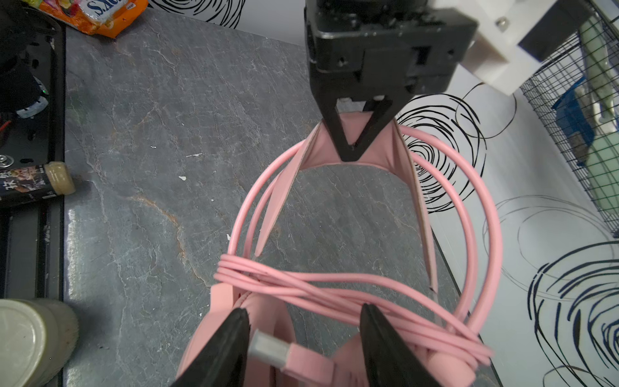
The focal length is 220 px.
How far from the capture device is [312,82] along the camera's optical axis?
12.2cm

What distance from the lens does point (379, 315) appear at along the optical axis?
8.3 centimetres

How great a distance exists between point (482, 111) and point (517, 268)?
1.128ft

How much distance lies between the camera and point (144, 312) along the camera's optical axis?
268 millimetres

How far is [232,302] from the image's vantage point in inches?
4.47

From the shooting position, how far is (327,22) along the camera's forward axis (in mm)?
93

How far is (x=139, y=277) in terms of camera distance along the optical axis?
279mm

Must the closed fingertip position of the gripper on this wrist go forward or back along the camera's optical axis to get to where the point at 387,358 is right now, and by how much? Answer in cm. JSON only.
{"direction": "back", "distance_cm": 2.8}

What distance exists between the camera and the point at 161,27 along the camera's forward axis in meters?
0.43

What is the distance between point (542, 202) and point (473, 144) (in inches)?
6.76

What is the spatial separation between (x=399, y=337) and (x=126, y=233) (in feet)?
1.13

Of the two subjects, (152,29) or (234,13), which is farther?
(234,13)

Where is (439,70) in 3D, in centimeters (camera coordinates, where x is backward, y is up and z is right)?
(-9.6, 5.1, 6.1)

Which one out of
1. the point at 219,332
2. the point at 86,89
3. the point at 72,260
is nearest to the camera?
the point at 219,332

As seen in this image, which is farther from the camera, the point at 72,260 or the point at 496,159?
the point at 496,159

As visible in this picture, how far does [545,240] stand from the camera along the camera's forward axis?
0.44 metres

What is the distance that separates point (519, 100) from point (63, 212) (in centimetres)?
80.9

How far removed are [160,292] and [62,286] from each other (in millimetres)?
98

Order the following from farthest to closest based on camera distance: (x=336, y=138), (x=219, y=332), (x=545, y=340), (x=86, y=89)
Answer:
1. (x=545, y=340)
2. (x=86, y=89)
3. (x=336, y=138)
4. (x=219, y=332)

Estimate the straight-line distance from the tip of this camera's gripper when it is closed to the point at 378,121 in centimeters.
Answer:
12.6

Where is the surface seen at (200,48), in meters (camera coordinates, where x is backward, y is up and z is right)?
(-0.460, 0.287, -0.218)

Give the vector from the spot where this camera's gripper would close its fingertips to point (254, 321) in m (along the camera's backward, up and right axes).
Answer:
(-0.008, -0.007, -0.022)

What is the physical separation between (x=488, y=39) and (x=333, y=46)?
0.315ft

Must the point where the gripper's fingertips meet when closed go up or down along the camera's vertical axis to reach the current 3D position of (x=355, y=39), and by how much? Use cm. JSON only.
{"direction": "up", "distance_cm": 10.7}

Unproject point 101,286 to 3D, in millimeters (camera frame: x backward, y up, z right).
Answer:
(-260, -106, -242)

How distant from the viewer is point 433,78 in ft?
0.33

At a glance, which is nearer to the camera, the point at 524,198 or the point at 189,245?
the point at 189,245
